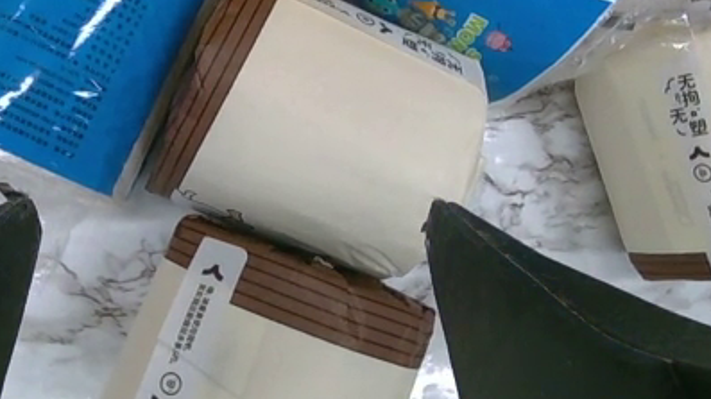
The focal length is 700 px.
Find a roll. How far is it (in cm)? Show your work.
Pixel: (319, 127)
Opposite edges: (191, 71), (472, 185)
Apparent size = sqrt((472 - 191)**2 + (185 - 71)**2) = 303 px
Physical size ~ 11.0 cm
Depth = focal length * physical size / apparent size = 700 * 11.0 / 303 = 25.4 cm
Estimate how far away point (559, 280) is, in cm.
9.9
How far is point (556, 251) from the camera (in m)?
0.377
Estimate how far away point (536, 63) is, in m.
0.292
